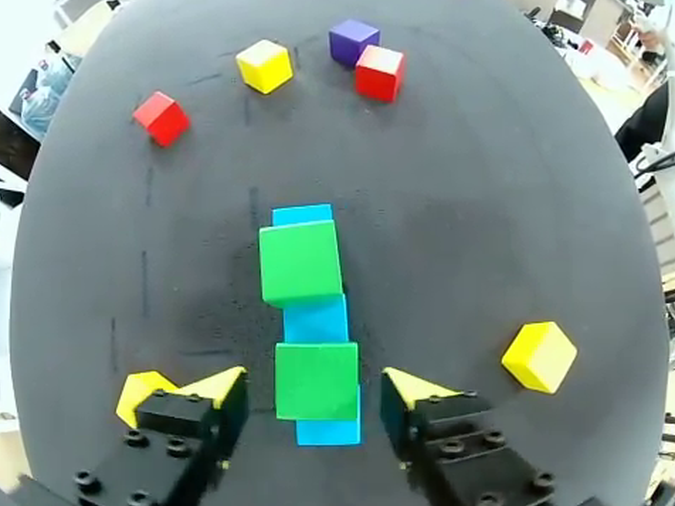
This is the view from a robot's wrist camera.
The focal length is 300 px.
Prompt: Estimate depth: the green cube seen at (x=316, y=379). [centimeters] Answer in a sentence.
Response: The z-distance from the camera to the green cube seen at (x=316, y=379) is 9.6 centimeters.

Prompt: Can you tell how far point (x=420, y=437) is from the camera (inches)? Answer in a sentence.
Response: From the lens, point (x=420, y=437) is about 2.7 inches away.

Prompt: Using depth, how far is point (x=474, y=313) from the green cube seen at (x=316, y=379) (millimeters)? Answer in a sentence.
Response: Measured point to point, point (x=474, y=313) and the green cube seen at (x=316, y=379) are 113 millimeters apart.

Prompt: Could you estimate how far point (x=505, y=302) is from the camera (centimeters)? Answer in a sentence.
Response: The distance between the lens and point (x=505, y=302) is 16.5 centimeters.

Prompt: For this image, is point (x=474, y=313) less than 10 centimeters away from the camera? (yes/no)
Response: No

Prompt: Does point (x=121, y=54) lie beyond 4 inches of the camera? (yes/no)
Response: Yes

